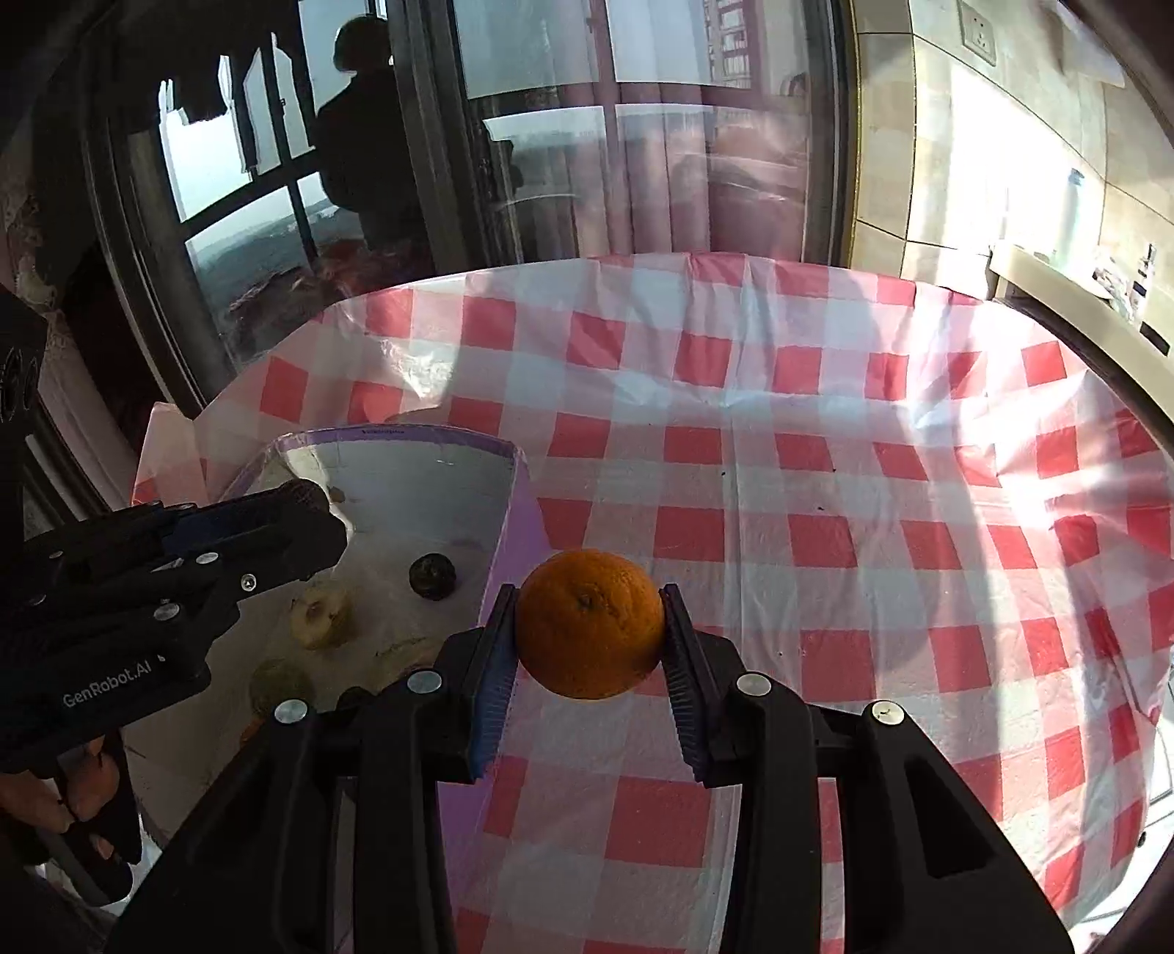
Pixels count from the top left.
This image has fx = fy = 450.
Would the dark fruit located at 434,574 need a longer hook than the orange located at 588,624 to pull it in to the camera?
yes

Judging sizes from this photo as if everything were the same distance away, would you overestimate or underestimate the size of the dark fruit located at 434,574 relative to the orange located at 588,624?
underestimate

